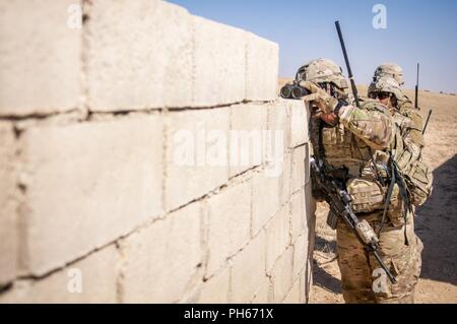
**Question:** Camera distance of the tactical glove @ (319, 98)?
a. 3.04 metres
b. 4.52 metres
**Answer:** a

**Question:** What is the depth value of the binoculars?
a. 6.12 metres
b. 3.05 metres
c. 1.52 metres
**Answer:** b

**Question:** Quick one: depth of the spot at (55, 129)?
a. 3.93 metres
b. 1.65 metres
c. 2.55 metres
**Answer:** b

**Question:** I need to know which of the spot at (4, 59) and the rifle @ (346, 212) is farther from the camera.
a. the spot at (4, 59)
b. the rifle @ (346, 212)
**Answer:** b

